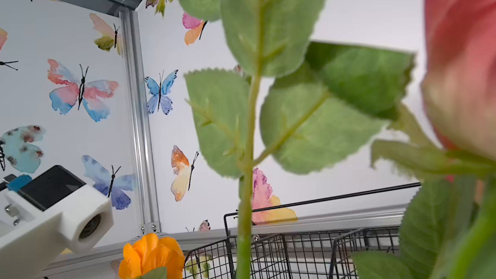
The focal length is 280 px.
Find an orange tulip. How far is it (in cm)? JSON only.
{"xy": [156, 252], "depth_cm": 32.9}
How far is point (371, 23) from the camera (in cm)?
32.8
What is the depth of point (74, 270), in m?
0.548
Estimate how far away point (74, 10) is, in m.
0.637
